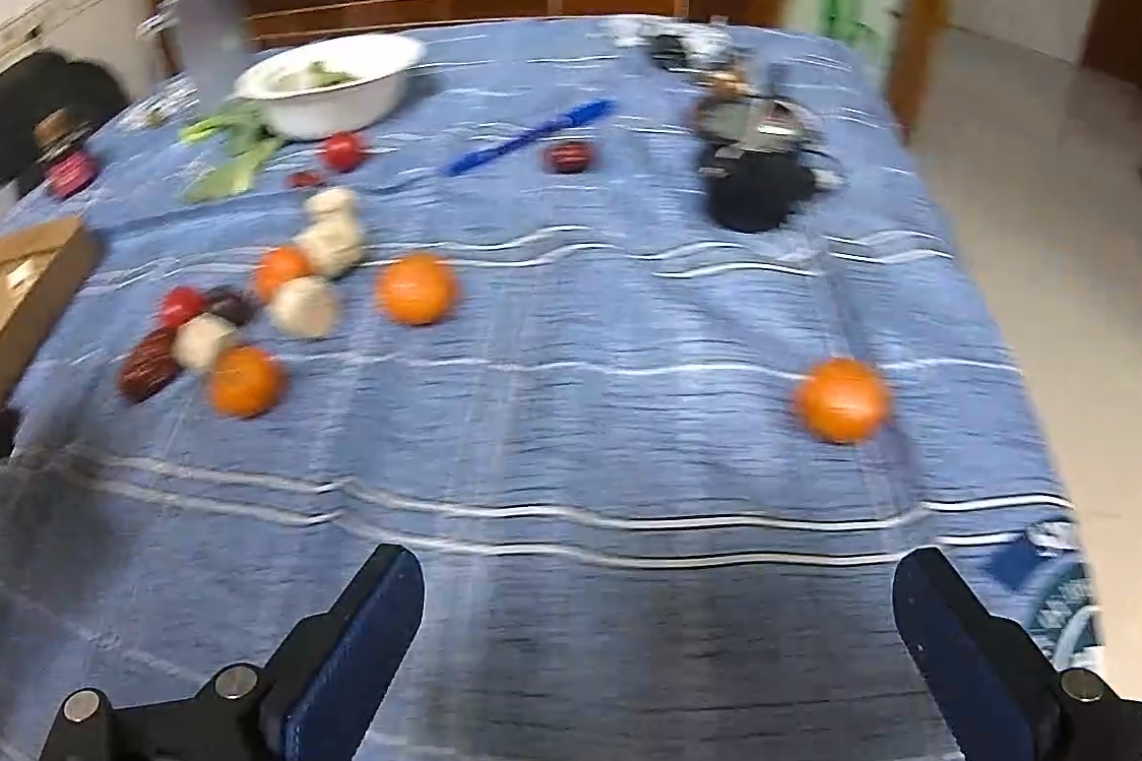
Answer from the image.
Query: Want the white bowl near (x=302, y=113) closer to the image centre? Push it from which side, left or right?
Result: left
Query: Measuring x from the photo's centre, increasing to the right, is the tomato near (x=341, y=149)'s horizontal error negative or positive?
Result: negative
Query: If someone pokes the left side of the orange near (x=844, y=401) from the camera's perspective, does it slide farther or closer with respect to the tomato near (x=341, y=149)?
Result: farther
